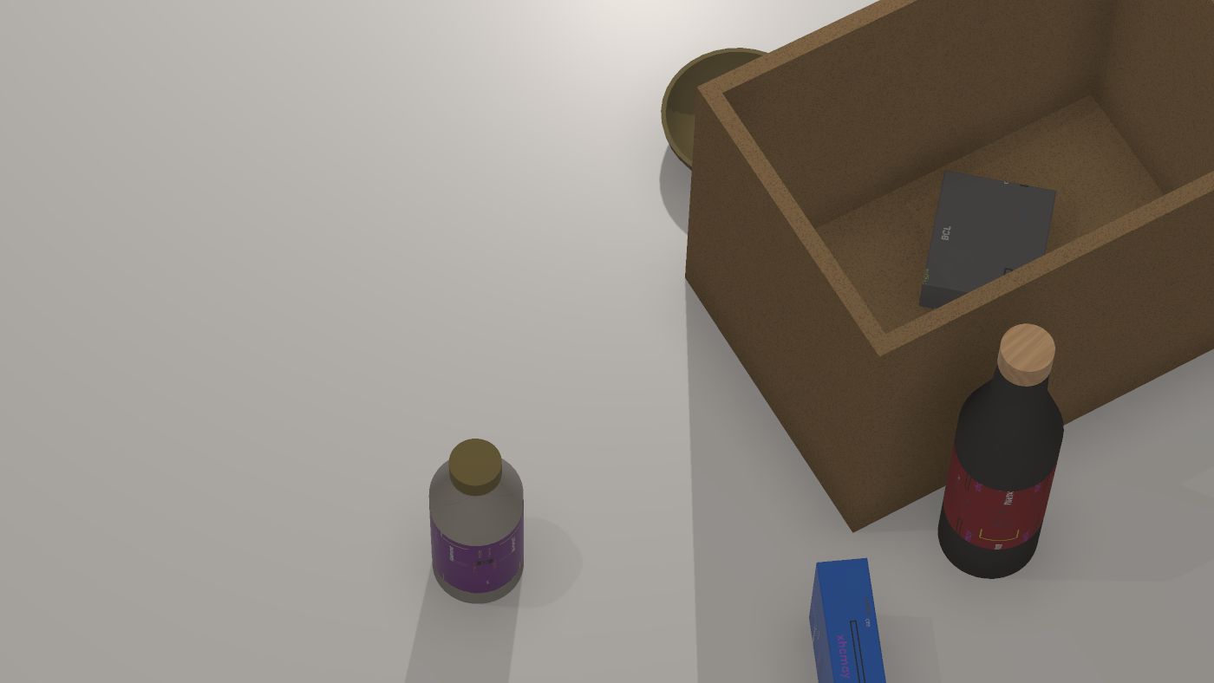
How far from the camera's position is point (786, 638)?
8.081 ft

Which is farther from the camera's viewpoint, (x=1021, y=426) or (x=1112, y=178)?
(x=1112, y=178)

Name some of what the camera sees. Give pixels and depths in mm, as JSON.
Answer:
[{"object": "bottle", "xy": [477, 523], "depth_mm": 2387}]

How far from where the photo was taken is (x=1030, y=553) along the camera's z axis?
247.9cm

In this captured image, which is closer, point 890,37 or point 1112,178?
point 890,37

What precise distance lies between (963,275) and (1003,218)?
48 millimetres

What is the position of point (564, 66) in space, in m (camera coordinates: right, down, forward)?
(-0.027, -0.174, 2.652)

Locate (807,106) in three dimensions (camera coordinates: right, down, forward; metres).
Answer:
(0.117, -0.138, 2.454)

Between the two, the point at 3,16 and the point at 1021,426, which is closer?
the point at 1021,426

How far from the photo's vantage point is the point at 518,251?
2.59 meters

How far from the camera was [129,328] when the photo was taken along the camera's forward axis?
2556 millimetres

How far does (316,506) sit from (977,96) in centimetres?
47.4

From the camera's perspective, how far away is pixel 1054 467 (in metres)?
2.39

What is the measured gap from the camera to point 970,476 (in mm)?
2386

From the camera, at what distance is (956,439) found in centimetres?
239.0

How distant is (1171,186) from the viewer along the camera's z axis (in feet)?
8.51

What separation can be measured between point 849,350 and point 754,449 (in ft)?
0.63

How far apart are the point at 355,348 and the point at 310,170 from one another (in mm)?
130
